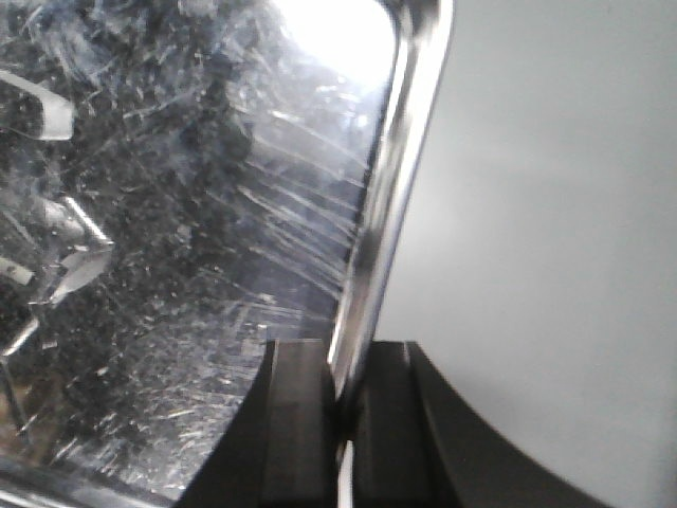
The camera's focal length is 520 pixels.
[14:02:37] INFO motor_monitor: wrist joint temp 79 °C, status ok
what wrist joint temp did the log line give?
the wrist joint temp was 79 °c.
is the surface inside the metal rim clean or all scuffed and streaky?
scuffed and streaky
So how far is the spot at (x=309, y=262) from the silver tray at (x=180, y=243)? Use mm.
39
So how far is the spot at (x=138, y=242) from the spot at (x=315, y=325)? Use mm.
58
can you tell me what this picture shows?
a close-up of a shiny metal rim around a dark, streaky area with some pale and shiny bits on the left, a plain grey surface on the right, and black gripper fingers at the bottom.
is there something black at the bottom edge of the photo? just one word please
yes
